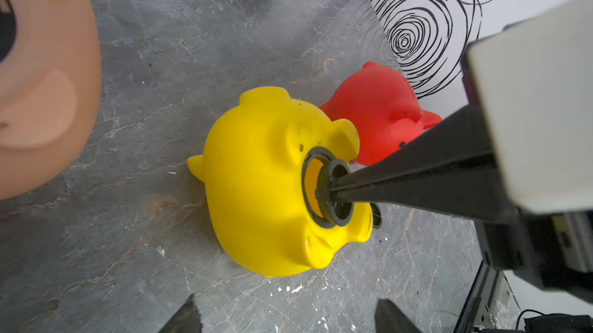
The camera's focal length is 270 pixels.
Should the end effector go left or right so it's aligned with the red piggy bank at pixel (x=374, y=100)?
right
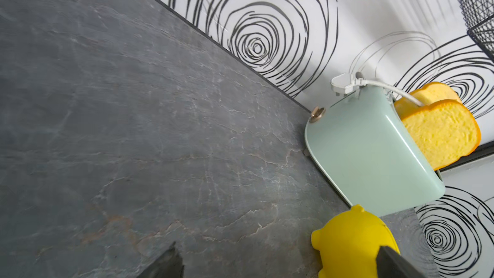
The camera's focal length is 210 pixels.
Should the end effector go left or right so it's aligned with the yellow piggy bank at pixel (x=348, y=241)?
right
